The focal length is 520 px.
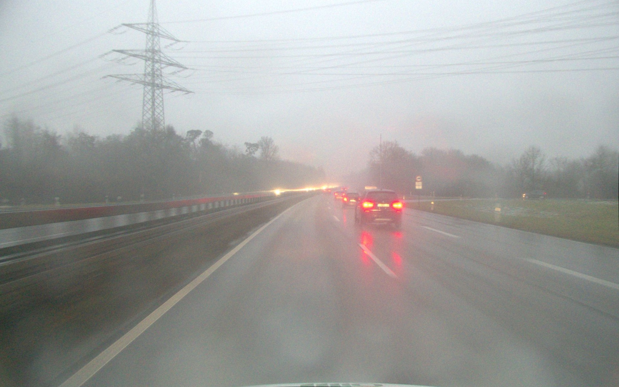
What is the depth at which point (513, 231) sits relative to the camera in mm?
28165

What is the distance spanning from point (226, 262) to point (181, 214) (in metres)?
4.44

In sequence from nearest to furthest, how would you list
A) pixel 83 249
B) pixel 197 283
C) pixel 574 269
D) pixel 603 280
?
1. pixel 83 249
2. pixel 197 283
3. pixel 603 280
4. pixel 574 269

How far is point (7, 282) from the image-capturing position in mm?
5497

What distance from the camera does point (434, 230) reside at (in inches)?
2045

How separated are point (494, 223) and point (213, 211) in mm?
16154

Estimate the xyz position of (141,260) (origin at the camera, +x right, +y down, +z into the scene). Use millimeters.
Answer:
(-3698, 1434, 11126)

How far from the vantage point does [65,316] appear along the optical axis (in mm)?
5944

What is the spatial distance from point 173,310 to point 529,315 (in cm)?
456

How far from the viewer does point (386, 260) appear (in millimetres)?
11658

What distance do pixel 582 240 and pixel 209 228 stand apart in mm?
13262

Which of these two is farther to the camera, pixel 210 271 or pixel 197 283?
pixel 210 271

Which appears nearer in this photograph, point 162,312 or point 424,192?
point 162,312

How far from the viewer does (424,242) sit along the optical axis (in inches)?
2049

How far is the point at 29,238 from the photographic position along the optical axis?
6754 millimetres

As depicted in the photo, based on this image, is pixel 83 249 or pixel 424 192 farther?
pixel 424 192

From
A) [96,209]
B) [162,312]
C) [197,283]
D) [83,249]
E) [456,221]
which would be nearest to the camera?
[162,312]

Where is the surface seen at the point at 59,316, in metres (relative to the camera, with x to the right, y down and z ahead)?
(-2.90, 1.37, 5.93)

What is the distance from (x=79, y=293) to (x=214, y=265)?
3295mm

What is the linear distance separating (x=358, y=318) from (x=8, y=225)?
4163 mm

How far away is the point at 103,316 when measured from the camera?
6.17 metres

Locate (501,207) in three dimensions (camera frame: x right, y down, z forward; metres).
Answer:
(10.17, 0.91, 28.33)

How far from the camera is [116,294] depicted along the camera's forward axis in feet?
24.4
